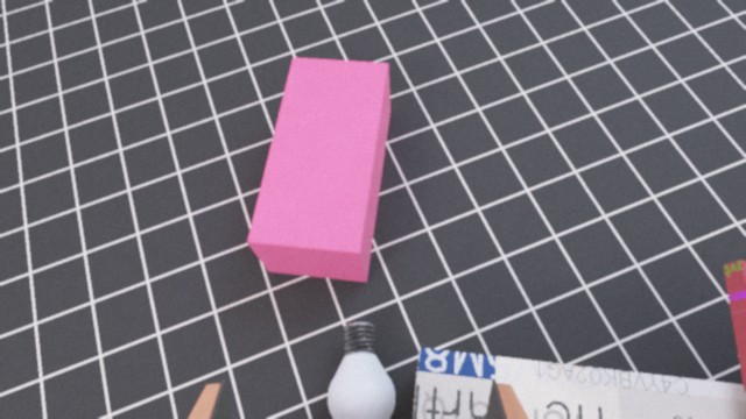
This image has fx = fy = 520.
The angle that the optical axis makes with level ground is 64°.
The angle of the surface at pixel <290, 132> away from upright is 90°.
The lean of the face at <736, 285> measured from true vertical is 21°.
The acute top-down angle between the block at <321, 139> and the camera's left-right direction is 83°.
